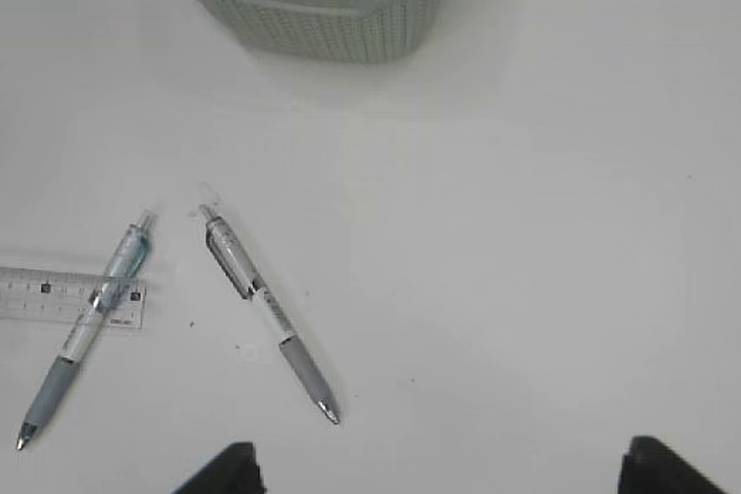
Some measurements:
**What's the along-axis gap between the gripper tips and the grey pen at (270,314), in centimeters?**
Approx. 26.6 centimeters

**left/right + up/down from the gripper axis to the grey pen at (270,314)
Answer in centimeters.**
Left 9.1 centimeters; down 9.2 centimeters

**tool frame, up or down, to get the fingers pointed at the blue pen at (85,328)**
Down

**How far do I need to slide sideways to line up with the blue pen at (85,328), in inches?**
Left 7.6 inches

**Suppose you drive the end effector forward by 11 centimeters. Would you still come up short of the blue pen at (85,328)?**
Yes

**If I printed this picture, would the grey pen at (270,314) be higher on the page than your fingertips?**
Yes

